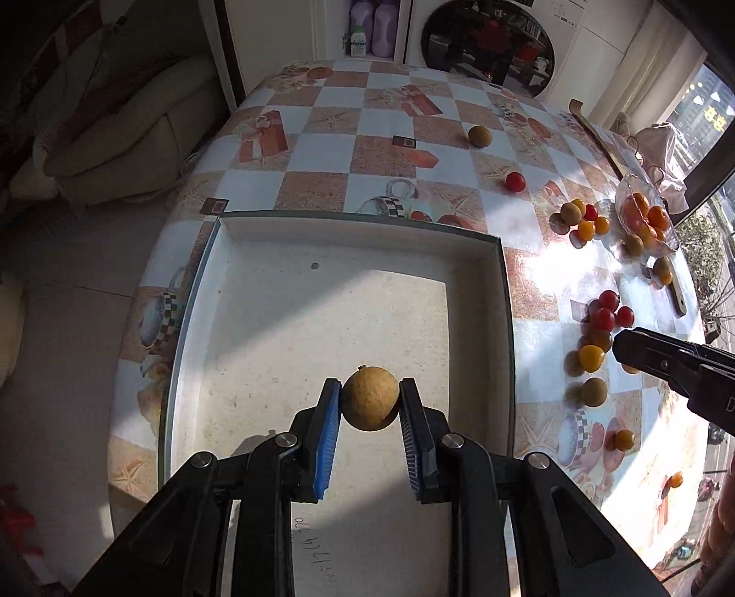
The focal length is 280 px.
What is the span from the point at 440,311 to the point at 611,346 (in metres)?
0.168

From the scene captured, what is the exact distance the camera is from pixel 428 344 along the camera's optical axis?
19.2cm

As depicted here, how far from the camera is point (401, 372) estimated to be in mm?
184

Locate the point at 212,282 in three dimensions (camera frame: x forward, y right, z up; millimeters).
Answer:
(181, -113, 23)

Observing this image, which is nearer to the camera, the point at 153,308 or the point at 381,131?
the point at 153,308

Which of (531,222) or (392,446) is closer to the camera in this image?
(392,446)

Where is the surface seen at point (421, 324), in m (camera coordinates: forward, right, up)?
(0.197, 0.036, -0.008)

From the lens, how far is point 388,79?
325 millimetres

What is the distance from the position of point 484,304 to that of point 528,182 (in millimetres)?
178

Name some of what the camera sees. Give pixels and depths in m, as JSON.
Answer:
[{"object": "empty white tray", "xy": [504, 321], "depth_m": 0.176}, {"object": "brown longan", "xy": [370, 397], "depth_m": 0.107}]

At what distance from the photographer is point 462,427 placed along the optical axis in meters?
0.174

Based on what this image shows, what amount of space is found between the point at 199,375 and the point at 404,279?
16.4cm

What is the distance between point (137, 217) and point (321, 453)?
1.391 m

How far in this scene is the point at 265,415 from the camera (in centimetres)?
16.9

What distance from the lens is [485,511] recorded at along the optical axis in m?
0.047

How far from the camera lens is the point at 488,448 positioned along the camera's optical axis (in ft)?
0.551

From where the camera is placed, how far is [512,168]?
26.6 centimetres

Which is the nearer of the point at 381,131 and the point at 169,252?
the point at 169,252
